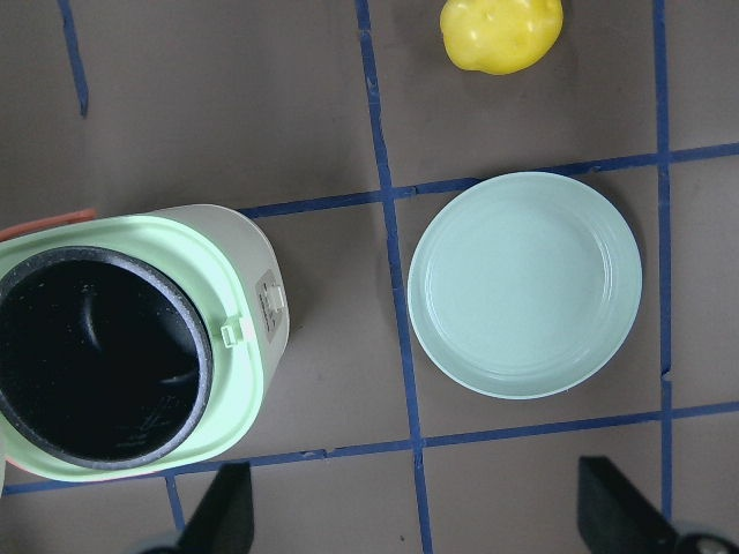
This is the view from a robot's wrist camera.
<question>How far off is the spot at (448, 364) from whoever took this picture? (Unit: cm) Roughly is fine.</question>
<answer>49</answer>
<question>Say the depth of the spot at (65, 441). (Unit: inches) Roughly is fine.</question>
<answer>13</answer>
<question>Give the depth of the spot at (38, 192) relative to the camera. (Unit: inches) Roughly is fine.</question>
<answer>19</answer>
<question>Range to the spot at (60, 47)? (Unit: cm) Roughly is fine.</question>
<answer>45</answer>
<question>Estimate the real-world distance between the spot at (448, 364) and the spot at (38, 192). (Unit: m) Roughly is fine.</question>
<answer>0.40</answer>
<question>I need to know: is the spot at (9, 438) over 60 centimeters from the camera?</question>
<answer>Nope.</answer>
